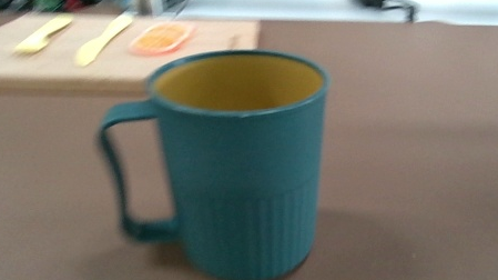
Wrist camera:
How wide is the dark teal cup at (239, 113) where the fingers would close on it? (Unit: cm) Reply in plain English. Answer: For the dark teal cup at (239, 113), the width is 11 cm.
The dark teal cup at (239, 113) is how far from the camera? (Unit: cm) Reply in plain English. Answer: Along the camera's viewing axis, the dark teal cup at (239, 113) is 17 cm out.
